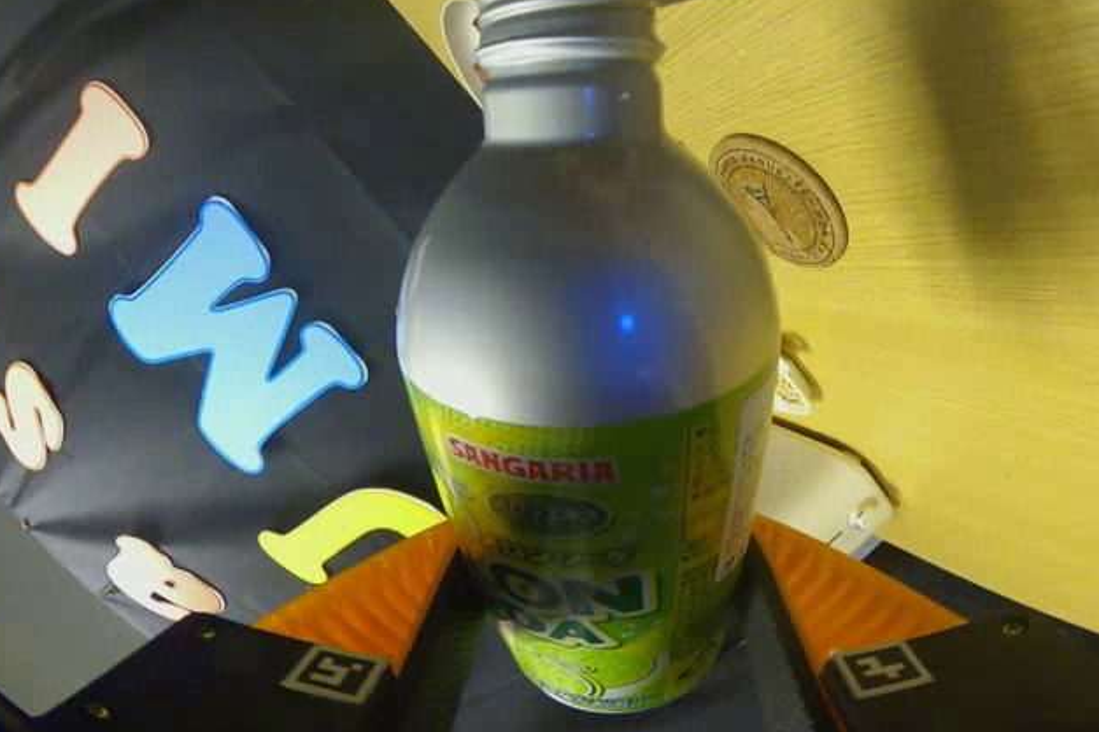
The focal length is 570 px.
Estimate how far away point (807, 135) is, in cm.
25.1
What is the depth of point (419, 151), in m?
0.659
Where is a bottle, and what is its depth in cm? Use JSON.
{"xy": [589, 319], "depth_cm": 7.4}
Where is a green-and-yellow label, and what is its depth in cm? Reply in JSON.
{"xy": [598, 512], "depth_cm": 8.4}
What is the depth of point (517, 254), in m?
0.076
